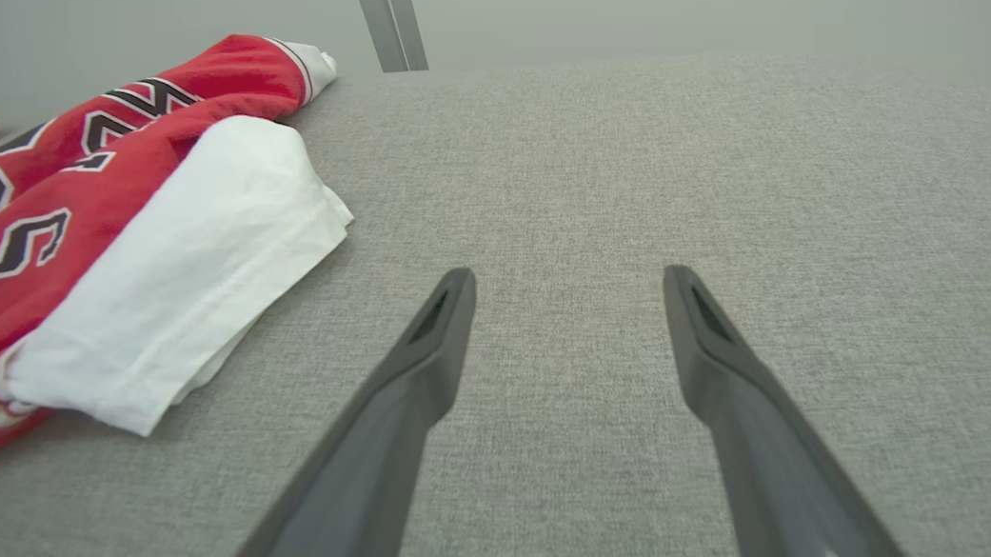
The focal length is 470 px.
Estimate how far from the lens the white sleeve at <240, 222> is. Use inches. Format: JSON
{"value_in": 7.2}
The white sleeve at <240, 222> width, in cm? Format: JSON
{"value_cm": 5.9}
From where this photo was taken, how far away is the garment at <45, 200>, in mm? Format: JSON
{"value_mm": 187}
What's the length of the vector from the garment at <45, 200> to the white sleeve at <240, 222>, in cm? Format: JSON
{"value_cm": 9.0}
